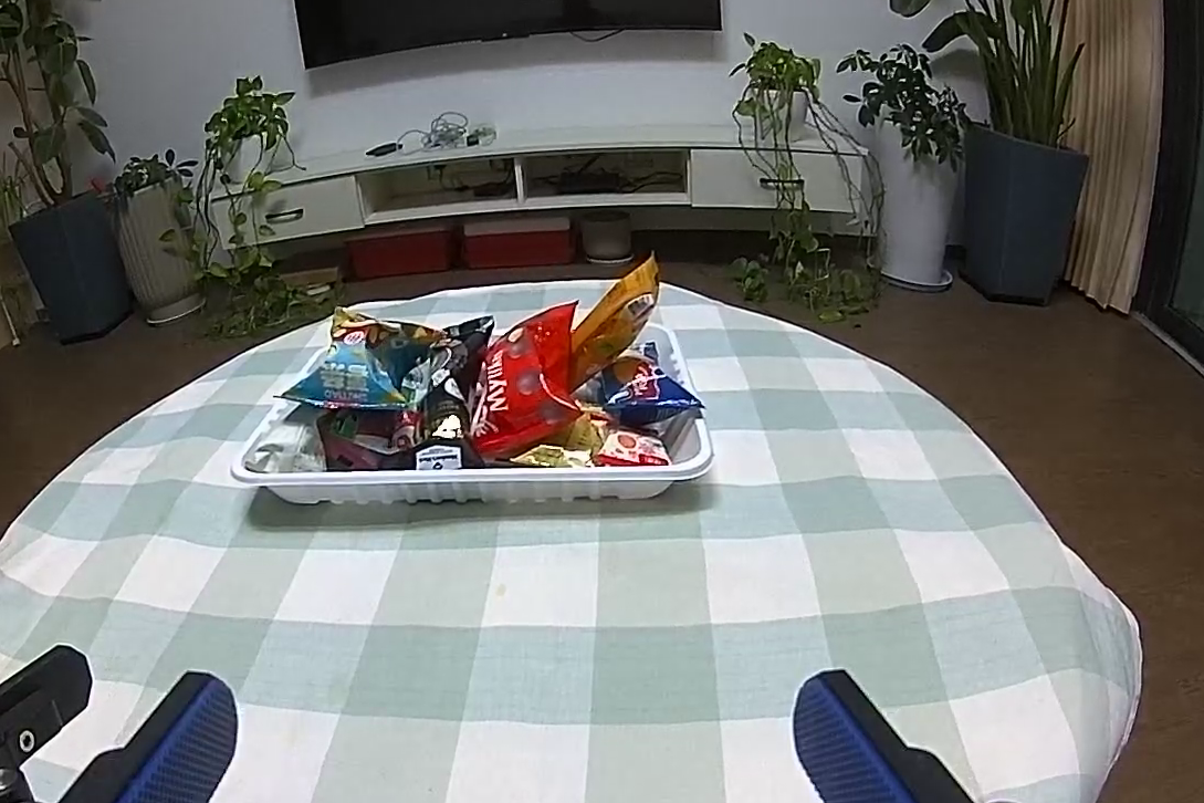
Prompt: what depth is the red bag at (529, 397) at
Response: approx. 37.7 cm

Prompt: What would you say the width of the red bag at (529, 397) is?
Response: approx. 5.6 cm

